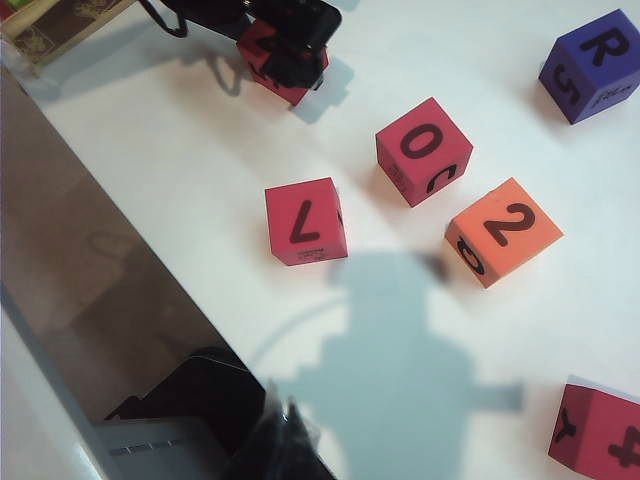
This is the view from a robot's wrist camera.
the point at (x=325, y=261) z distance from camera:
36.7 cm.
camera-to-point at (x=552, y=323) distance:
33.1 cm.
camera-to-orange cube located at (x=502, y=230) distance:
30.3 cm.
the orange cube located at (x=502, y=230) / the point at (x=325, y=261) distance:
13.6 cm.
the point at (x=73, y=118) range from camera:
43.9 cm.
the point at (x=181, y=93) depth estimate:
42.8 cm.
